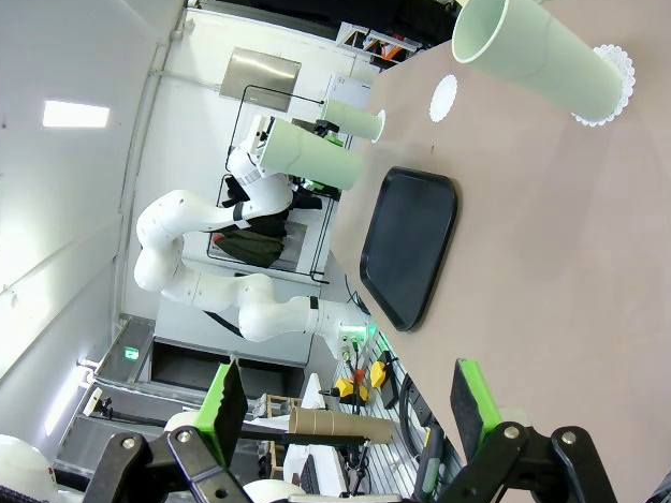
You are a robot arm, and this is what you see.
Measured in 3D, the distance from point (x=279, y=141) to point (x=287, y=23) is 415 centimetres.
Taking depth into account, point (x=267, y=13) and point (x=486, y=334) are 454 centimetres apart.
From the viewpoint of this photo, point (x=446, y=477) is 64 centimetres away.
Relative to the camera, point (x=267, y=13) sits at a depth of 384 centimetres.
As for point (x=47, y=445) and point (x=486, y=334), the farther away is point (x=47, y=445).
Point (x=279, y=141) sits 60 centimetres from the camera.
